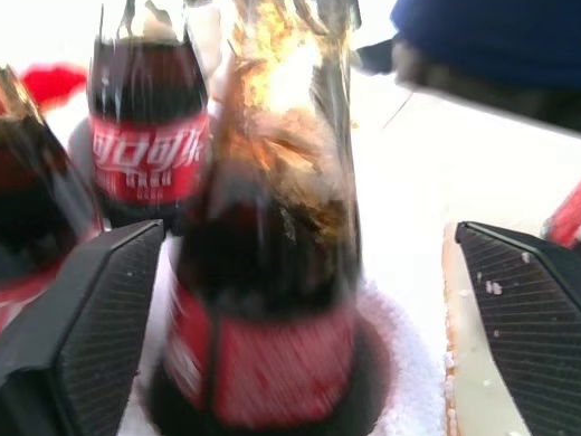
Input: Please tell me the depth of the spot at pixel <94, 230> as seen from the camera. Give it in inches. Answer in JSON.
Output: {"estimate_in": 5.6}
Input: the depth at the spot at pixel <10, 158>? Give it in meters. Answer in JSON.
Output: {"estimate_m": 0.115}
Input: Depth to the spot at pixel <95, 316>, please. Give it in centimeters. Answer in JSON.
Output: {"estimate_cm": 6.6}
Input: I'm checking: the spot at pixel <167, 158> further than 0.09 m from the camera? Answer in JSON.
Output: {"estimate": true}
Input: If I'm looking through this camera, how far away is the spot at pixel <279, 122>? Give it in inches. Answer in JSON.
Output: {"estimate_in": 3.6}
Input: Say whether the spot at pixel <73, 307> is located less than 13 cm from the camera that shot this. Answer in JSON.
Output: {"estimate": true}
